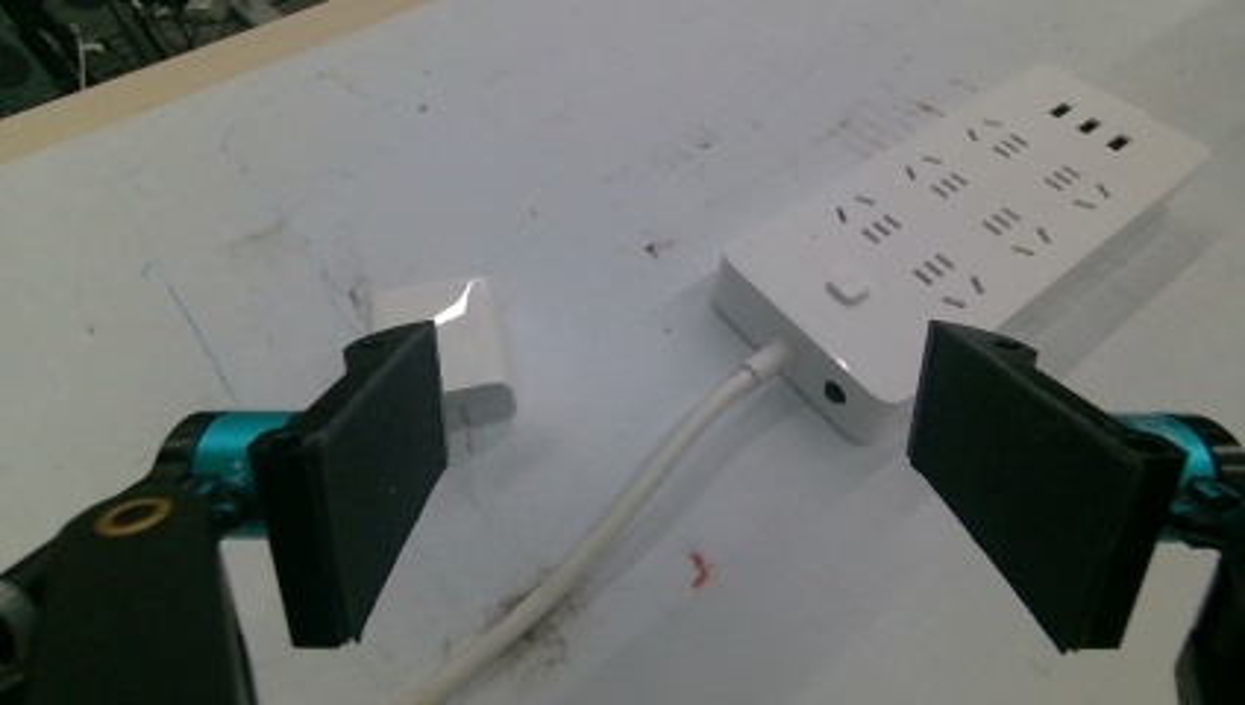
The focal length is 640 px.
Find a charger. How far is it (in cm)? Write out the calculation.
Position in the image: (453, 345)
Opposite edges: (428, 287), (460, 427)
Size in pixels = sqrt((460 - 428)^2 + (427 - 287)^2) = 144 px
Physical size ≈ 5.3 cm
Distance = focal length * physical size / size in pixels = 640 * 5.3 / 144 = 23.6 cm
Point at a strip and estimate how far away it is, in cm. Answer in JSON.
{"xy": [952, 221], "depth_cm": 24.8}
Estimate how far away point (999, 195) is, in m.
0.26
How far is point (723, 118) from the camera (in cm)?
33.0
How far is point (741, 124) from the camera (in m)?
0.33
